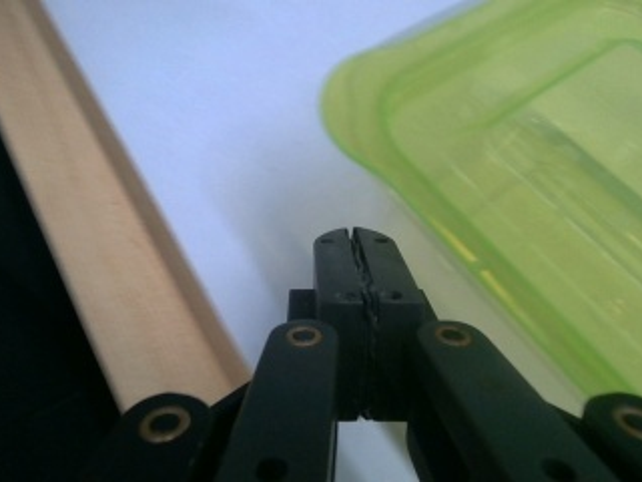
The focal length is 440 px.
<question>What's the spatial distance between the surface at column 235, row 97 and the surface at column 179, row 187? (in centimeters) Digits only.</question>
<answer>4.3</answer>
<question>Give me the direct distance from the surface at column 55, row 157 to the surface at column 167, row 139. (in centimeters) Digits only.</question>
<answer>4.5</answer>
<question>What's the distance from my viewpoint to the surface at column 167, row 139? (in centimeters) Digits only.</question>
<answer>14.4</answer>
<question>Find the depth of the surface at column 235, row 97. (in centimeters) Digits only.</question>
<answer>15.4</answer>
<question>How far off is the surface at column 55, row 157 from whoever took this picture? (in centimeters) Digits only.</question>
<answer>15.4</answer>
